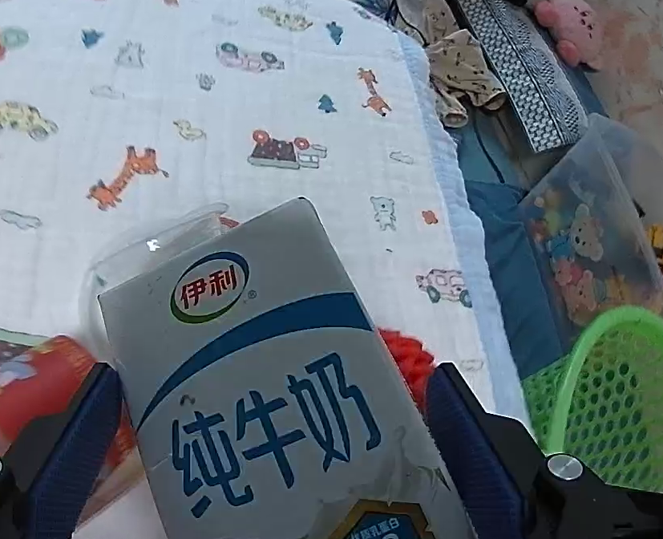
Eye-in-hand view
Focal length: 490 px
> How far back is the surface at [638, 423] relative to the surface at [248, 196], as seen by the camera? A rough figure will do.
16 centimetres
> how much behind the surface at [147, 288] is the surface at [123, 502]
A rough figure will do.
7 centimetres
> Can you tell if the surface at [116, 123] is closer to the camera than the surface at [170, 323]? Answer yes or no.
no
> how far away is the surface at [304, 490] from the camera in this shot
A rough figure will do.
10 centimetres
